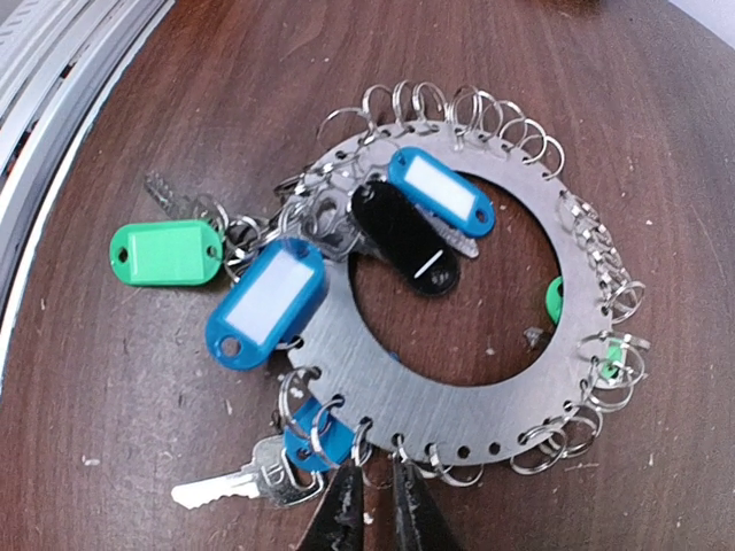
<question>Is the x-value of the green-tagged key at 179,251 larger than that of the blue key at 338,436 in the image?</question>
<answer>No</answer>
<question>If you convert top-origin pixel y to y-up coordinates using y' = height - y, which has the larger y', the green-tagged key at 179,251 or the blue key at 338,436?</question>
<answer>The green-tagged key</answer>
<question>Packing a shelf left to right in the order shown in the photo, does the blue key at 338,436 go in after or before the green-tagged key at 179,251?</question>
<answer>After</answer>
